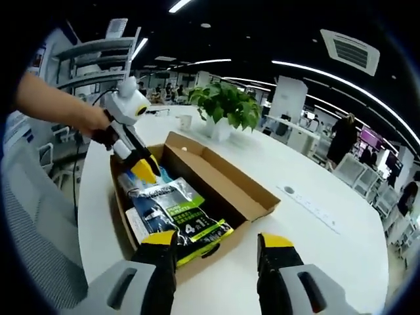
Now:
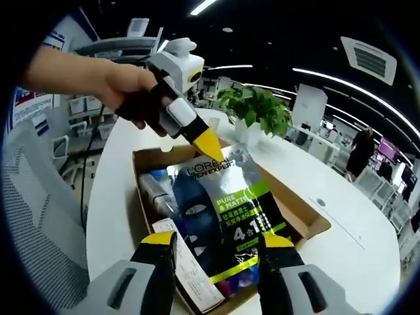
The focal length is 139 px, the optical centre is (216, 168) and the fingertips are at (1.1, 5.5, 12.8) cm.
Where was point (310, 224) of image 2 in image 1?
[268, 208]
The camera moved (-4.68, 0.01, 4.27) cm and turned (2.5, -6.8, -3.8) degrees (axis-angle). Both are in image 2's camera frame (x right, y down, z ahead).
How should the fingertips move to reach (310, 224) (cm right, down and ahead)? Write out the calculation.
Same point in image 1: (268, 208)
Lens distortion: too large to triangulate
Depth by eye ≈ 23.8 cm
Right of the camera ≈ 21.0 cm
Down from the camera ≈ 12.5 cm
From the fingertips = (right, down, depth) − fingertips = (21.0, 12.5, 23.8) − (1.1, 5.5, 12.8) = (19.9, 7.0, 11.0) cm
Between the fingers? no
